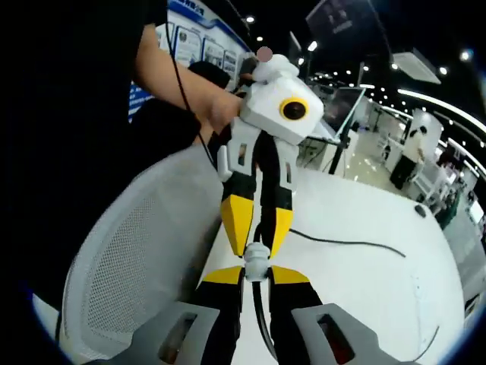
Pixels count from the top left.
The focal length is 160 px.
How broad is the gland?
It measures about 19 millimeters.
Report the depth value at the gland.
Somewhere near 113 millimeters.
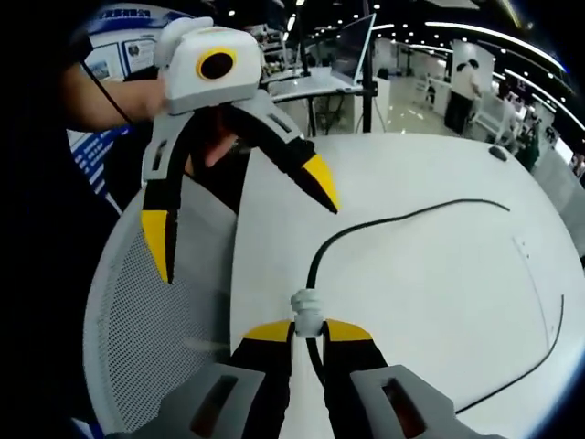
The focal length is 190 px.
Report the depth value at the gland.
Somewhere near 112 millimeters.
